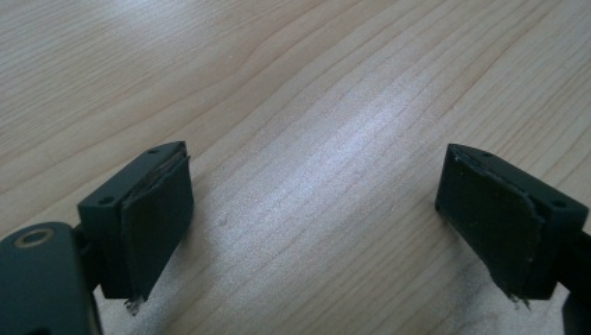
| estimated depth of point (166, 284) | 92 mm |
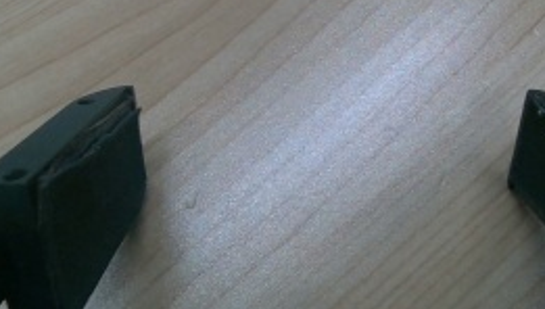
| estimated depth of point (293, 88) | 112 mm |
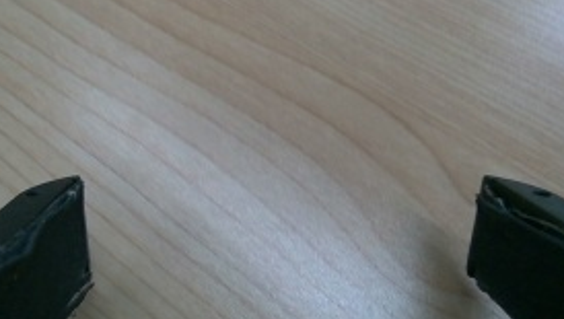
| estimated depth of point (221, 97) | 132 mm |
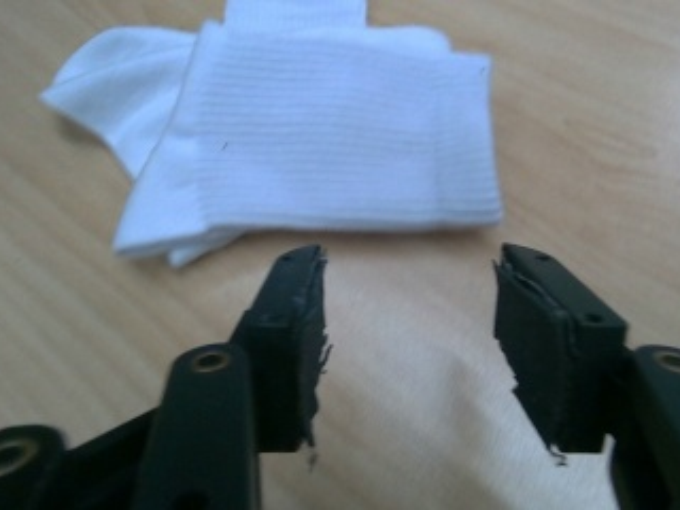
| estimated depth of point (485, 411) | 141 mm |
